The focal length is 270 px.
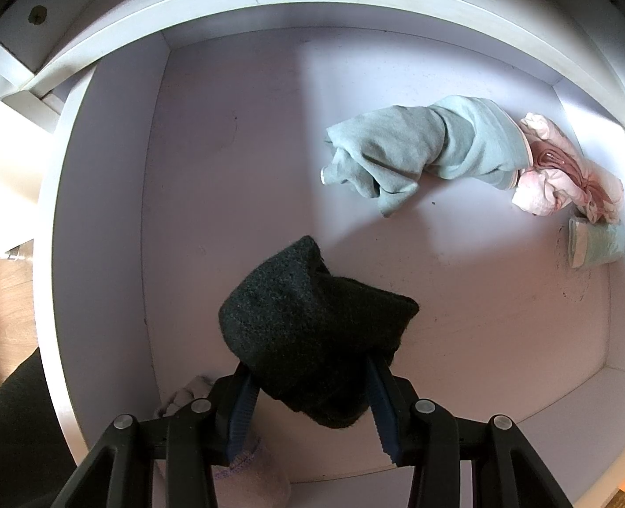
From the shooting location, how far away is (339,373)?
0.099 meters

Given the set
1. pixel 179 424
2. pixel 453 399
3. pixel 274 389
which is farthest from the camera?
pixel 453 399

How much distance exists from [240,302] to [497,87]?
273mm

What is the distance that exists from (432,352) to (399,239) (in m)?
0.072

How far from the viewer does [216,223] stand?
0.156 meters

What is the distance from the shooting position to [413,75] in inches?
6.66

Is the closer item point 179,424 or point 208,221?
point 179,424

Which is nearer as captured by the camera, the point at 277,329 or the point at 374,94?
the point at 277,329

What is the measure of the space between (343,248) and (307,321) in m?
0.068

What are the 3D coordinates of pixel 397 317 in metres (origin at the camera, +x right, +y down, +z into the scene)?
(0.036, 0.026, 0.110)

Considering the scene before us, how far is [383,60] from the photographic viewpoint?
6.71 inches

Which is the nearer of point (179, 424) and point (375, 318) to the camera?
point (179, 424)

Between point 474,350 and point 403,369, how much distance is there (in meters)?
0.051

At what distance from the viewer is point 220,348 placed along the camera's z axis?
0.487 ft

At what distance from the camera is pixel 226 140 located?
0.162 meters

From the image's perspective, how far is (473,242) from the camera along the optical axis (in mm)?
154

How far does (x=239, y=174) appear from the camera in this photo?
6.27 inches

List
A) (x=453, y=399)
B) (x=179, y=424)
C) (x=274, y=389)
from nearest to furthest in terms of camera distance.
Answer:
(x=179, y=424)
(x=274, y=389)
(x=453, y=399)

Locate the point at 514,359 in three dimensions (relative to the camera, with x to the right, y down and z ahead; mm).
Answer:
(146, 71, 143)

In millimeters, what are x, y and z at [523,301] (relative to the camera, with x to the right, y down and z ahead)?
(152, 29, 149)

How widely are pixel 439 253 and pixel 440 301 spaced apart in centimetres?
2.9

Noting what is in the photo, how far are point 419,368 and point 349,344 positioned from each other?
0.252ft

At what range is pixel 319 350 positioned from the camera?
0.094 meters
